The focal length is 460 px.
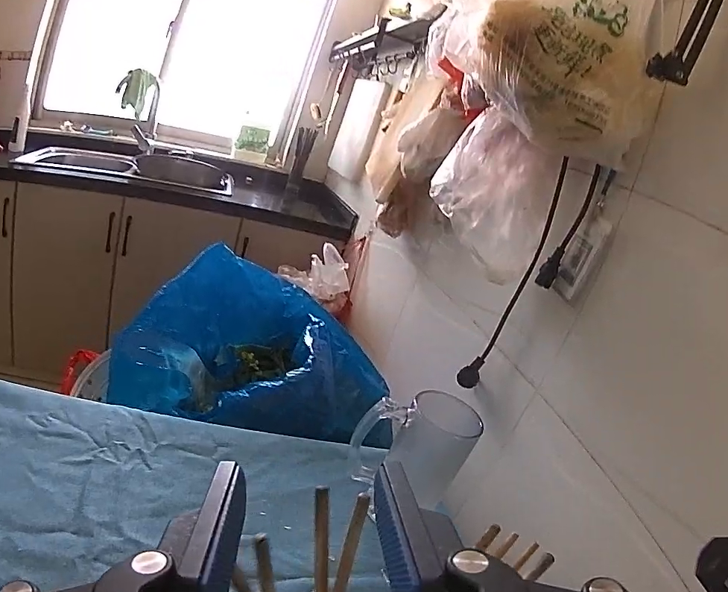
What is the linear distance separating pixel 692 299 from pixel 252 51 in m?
1.84

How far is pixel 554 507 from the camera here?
50.0 cm

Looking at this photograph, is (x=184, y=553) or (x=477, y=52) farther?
(x=477, y=52)

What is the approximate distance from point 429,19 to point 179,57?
1.22 m

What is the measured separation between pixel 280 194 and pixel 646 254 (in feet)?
4.61

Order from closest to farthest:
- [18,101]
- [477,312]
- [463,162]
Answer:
[463,162]
[477,312]
[18,101]

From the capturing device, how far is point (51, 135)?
1.47 meters

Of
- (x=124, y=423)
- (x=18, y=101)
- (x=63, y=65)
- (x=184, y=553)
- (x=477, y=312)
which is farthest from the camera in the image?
(x=63, y=65)

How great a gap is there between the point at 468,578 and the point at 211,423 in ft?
1.66

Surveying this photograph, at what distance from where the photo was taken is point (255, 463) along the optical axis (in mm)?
491

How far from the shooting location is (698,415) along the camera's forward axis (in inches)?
14.24

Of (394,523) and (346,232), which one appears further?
(346,232)

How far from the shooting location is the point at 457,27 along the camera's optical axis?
1.624ft

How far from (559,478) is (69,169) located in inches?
58.58

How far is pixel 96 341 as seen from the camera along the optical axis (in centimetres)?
135.5

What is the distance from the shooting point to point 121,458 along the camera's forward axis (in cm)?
41.2

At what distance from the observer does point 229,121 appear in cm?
179.7

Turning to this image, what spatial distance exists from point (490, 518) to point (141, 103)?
5.419 feet

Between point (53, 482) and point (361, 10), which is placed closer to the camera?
point (53, 482)

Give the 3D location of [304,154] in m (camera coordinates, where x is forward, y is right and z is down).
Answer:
(1.768, -0.226, -0.570)

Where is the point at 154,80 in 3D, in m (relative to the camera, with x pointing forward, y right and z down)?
(1.435, -0.736, -0.823)

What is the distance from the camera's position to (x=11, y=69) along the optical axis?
130.7 cm

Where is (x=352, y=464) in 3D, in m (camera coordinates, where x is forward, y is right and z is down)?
(0.486, -0.010, 0.186)
